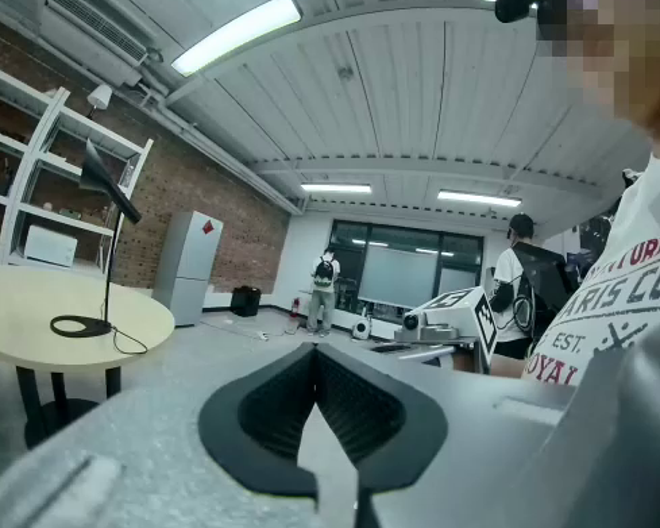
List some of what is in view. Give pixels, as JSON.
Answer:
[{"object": "lamp", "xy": [112, 185]}]

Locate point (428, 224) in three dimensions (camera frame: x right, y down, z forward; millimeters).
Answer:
(2130, -812, 4161)

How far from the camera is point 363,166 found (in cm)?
266.0

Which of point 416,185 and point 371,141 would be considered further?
point 416,185

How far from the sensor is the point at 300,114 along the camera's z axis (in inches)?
78.40

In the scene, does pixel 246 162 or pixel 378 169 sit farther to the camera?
pixel 246 162

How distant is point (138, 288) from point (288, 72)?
308.8 centimetres

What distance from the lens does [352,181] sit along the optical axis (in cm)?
345.9

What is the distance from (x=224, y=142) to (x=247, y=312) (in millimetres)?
3103

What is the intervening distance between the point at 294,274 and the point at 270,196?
1.96m

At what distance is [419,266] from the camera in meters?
4.30

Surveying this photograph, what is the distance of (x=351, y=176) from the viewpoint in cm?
329.9

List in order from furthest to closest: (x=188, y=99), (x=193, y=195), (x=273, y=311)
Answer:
1. (x=273, y=311)
2. (x=193, y=195)
3. (x=188, y=99)

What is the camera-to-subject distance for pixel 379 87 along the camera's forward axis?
1.46 m

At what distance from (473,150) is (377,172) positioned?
1.25m

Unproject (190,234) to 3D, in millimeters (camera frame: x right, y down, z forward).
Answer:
(-1666, -337, 2106)

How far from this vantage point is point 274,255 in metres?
4.78

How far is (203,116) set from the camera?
82.94 inches
